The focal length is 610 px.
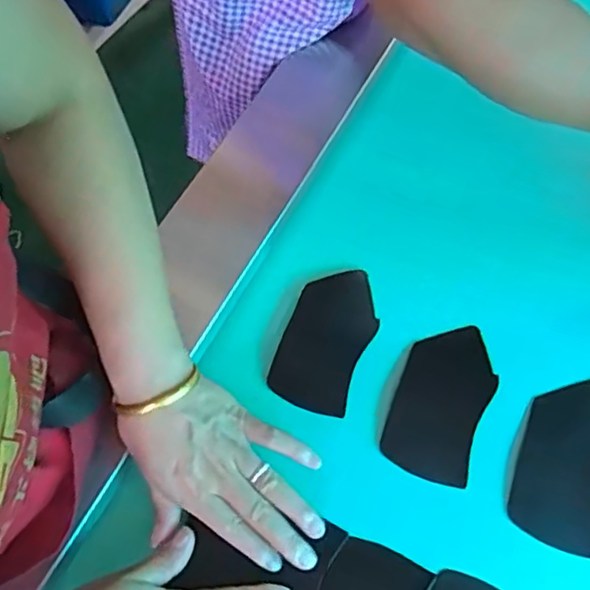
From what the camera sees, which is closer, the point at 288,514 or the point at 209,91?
the point at 288,514

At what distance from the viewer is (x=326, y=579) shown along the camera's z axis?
422mm

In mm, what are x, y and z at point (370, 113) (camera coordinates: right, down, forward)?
(74, -178, 592)

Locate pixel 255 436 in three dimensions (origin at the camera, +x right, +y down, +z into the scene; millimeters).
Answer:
(-28, 102, 438)

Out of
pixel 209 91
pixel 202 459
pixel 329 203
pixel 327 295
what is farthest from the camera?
pixel 209 91

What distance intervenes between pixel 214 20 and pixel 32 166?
1.215ft

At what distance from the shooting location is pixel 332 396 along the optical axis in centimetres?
49.0

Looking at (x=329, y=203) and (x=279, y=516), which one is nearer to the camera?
(x=279, y=516)

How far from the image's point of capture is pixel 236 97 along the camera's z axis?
0.679 m

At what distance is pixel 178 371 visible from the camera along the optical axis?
41.0cm

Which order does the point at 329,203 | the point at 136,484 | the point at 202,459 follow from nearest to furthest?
1. the point at 202,459
2. the point at 136,484
3. the point at 329,203

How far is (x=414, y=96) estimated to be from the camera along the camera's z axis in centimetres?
57.9

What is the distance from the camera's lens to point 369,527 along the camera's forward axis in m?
0.449

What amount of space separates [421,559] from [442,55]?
1.160ft

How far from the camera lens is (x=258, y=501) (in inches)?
16.51

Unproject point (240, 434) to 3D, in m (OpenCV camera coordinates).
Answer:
(-0.039, 0.100, 0.435)

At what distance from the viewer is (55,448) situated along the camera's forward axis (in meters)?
0.403

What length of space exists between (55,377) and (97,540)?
0.142 m

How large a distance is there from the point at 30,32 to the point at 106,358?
19.7 centimetres

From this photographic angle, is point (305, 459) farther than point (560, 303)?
No

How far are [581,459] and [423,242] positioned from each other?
0.744 ft

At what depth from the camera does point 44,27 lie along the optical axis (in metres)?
0.318
